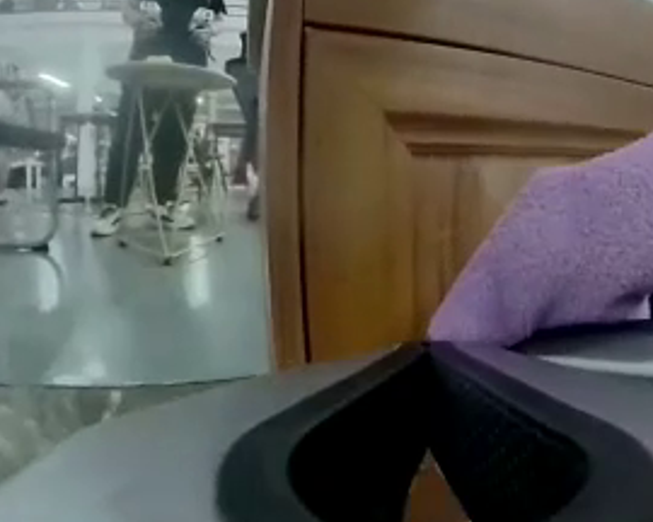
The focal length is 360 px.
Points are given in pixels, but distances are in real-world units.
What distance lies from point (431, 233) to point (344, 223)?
1.80 inches

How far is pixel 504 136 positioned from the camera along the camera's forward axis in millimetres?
164

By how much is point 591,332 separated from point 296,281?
108 millimetres

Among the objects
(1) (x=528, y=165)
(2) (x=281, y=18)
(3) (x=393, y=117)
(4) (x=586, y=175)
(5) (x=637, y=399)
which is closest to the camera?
(5) (x=637, y=399)

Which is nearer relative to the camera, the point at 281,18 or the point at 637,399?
the point at 637,399

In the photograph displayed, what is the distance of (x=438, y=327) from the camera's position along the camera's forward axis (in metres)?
0.111

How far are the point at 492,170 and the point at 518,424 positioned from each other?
5.37 inches

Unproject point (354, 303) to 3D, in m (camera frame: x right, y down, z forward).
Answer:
(0.012, 0.019, 0.164)

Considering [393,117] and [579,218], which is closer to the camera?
[579,218]

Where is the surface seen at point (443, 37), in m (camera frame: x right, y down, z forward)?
(0.051, -0.102, 0.141)

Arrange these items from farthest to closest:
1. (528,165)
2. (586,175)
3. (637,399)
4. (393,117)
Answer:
(528,165), (393,117), (586,175), (637,399)

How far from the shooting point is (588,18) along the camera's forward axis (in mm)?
151

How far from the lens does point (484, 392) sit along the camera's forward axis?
84mm

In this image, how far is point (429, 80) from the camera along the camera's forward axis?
0.146 m

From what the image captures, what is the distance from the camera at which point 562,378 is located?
0.265ft

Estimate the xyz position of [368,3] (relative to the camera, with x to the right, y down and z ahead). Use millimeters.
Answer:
(14, -109, 131)

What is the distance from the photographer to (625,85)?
6.61 inches

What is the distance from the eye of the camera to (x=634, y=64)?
0.546ft

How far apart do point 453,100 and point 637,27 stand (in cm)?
17.8

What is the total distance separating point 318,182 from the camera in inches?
5.84

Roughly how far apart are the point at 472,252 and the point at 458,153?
0.171ft

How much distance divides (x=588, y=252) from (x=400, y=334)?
0.343ft

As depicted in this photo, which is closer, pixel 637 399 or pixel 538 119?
pixel 637 399
